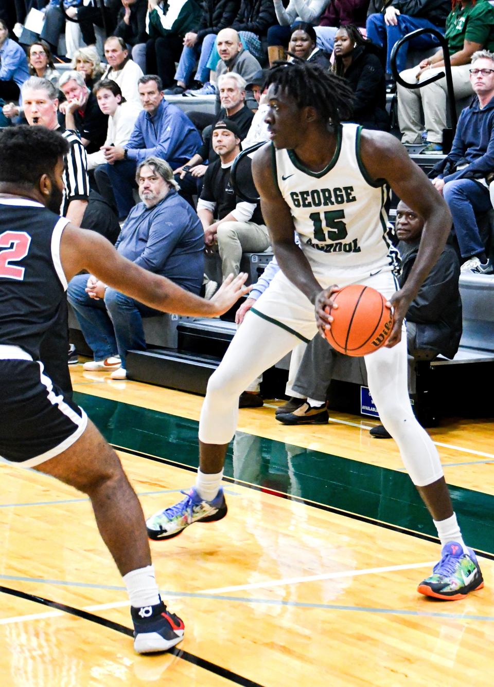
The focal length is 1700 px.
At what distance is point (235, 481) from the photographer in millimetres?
8555

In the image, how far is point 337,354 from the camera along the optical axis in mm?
10815

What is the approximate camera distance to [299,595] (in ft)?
19.4

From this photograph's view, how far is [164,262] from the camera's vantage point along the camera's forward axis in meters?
13.0

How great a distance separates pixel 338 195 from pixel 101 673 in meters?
2.13

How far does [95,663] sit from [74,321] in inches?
411

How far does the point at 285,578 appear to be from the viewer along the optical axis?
20.4 ft

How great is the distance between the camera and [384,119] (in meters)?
14.7

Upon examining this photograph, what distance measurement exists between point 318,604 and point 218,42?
38.8 feet

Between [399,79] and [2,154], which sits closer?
[2,154]

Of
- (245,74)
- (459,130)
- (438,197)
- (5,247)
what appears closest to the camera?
(5,247)

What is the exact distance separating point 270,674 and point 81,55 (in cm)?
1394

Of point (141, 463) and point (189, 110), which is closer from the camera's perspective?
point (141, 463)

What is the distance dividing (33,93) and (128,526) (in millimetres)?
5813

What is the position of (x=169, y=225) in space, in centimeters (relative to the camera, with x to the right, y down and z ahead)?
(-59, -90, 1286)

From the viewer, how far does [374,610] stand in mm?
5717

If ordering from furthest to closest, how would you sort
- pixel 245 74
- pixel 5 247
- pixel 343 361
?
1. pixel 245 74
2. pixel 343 361
3. pixel 5 247

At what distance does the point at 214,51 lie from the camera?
1855 cm

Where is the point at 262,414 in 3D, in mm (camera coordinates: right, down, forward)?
(101, 474, 11325)

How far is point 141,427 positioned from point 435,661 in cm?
576

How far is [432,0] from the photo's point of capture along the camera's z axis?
15.8 m

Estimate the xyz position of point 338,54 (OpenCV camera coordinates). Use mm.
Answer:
(787, -2482, 14524)

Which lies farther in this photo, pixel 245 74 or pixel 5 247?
pixel 245 74
